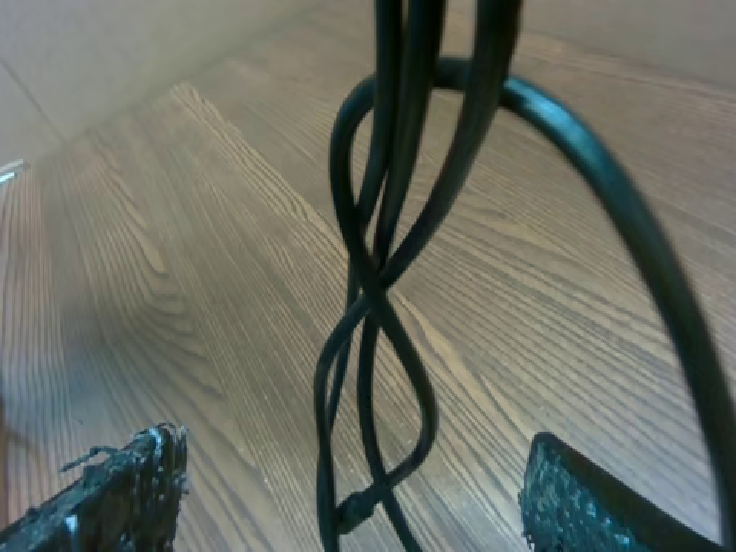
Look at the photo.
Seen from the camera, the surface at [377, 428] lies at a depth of 13.5 inches.
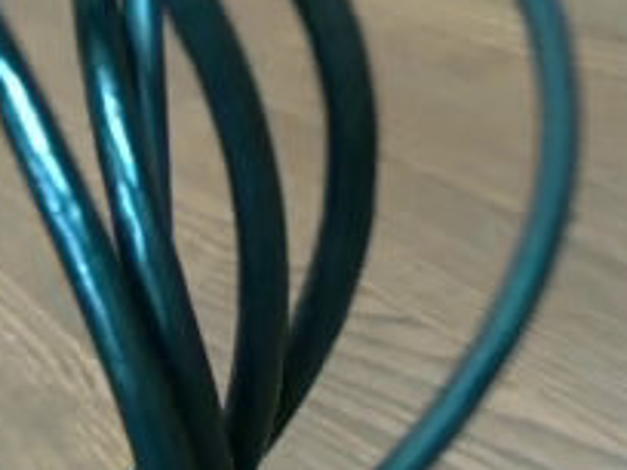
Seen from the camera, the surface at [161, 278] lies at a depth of 3.6 inches.
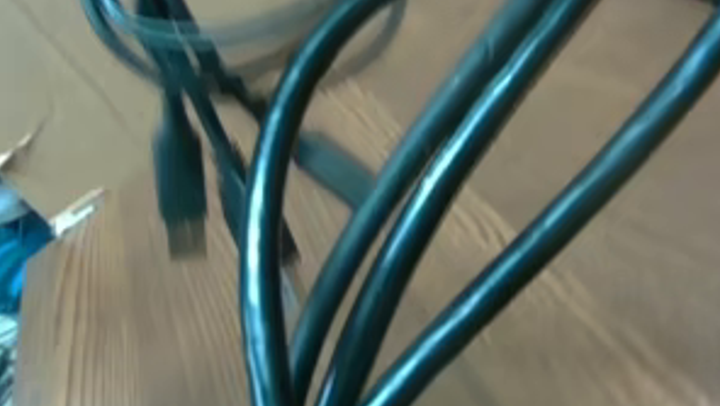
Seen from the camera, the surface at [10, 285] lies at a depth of 39.4 inches.
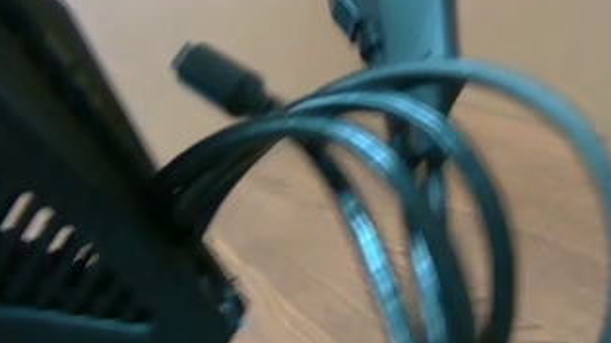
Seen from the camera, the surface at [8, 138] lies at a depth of 4.2 inches.
